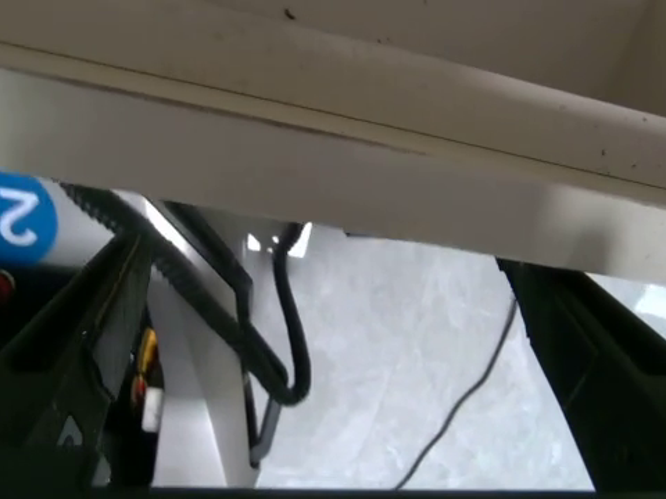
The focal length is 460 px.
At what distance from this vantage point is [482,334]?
0.811 m

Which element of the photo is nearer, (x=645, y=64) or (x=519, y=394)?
(x=645, y=64)

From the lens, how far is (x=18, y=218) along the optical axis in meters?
0.344

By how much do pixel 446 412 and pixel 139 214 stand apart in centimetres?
74.3

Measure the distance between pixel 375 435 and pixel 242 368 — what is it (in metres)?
0.515

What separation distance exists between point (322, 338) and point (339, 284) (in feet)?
0.361

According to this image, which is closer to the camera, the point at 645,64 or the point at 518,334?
the point at 645,64

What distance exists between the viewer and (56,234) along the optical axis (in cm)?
35.6

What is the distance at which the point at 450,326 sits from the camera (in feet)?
2.596

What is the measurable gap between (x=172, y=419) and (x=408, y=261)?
40.9cm

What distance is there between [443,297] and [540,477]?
0.602 m

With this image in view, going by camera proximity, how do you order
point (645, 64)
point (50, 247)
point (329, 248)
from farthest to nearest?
1. point (329, 248)
2. point (50, 247)
3. point (645, 64)

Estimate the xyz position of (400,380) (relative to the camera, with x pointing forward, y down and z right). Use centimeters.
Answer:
(84.0, 23.9, 12.0)

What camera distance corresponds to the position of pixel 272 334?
2.337 feet

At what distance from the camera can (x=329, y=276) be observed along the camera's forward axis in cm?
70.3

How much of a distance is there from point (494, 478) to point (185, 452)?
0.811m

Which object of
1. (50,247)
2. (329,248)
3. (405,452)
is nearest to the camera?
(50,247)

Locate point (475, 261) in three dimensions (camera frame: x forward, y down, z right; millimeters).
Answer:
(732, 18, 220)

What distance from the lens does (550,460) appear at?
1031 mm

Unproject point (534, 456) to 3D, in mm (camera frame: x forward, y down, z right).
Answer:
(1015, 448, 432)

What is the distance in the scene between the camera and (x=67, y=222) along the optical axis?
35.3 cm

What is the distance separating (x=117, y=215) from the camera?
34.7 cm

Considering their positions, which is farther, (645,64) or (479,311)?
(479,311)
